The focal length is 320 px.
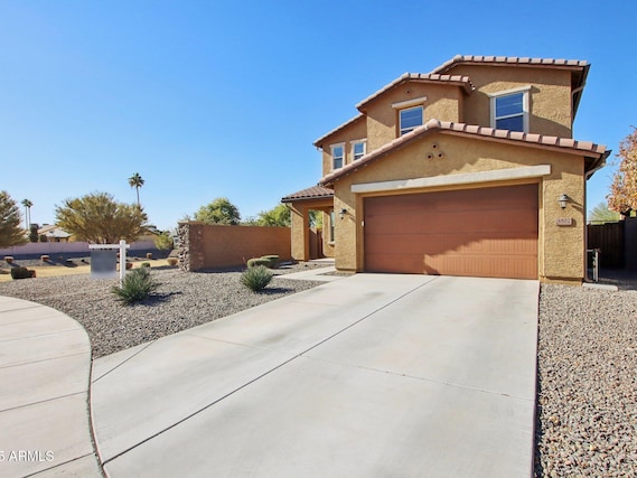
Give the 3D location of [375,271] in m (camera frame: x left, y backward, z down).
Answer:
(-2.20, -12.07, 1.24)

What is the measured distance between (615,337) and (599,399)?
2324 mm

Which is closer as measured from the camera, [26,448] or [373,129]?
[26,448]

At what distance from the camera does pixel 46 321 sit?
705cm

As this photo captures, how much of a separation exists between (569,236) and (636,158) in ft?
10.9

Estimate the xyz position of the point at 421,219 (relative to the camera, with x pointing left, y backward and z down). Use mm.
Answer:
(-3651, -11075, -672)

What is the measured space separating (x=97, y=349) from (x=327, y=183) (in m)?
9.16

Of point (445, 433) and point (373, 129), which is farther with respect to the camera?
point (373, 129)

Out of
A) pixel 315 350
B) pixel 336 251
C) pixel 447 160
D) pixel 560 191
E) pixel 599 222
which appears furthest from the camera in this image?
pixel 599 222

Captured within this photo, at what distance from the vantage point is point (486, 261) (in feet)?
32.8

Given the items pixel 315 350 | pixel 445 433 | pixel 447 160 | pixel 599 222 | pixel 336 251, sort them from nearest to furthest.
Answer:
1. pixel 445 433
2. pixel 315 350
3. pixel 447 160
4. pixel 336 251
5. pixel 599 222

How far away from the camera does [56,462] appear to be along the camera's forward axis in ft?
8.69

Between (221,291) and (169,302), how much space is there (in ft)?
5.12

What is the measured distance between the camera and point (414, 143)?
10761 mm

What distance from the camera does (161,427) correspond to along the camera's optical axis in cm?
304

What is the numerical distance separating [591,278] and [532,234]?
2836 mm

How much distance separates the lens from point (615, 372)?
3610mm

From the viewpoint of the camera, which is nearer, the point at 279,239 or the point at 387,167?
the point at 387,167

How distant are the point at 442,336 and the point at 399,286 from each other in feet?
13.9

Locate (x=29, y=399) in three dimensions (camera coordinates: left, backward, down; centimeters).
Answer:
(323, -370, 179)

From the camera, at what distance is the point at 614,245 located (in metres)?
13.2

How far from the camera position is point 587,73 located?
37.9 ft

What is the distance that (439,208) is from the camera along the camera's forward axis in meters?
10.7
